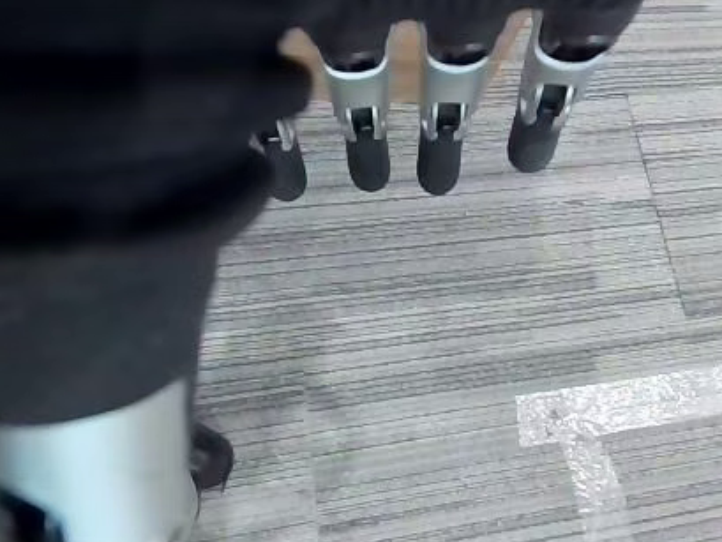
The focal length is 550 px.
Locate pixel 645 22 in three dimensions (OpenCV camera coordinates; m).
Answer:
(0.371, -0.325, 0.732)

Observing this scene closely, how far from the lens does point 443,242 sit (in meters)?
0.626

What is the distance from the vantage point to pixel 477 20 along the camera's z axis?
10.0cm

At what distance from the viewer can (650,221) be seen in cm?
66.0

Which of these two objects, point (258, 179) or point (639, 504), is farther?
point (639, 504)

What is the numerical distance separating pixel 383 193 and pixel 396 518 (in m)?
0.342

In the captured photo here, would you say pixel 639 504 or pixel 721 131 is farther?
pixel 721 131

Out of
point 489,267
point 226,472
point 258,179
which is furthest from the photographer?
point 489,267

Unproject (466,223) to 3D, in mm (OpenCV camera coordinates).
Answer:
(120, -54, 635)

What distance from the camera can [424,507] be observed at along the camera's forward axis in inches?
21.66

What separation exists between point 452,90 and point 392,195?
492 millimetres

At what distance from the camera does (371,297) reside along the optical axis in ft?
1.962

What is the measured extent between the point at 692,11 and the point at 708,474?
580 mm

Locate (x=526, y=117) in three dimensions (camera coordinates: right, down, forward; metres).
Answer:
(0.049, -0.045, 0.164)

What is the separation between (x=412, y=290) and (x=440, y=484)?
200 millimetres

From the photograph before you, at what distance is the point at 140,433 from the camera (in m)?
0.088

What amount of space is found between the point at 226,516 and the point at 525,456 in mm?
306

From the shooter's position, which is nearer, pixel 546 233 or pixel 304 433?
pixel 304 433

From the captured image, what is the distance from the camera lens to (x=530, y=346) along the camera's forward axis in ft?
1.993

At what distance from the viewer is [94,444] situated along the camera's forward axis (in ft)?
0.272

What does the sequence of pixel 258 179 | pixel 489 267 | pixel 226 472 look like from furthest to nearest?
pixel 489 267 > pixel 226 472 > pixel 258 179

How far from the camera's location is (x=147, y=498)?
10.6cm

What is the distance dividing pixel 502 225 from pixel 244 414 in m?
0.351
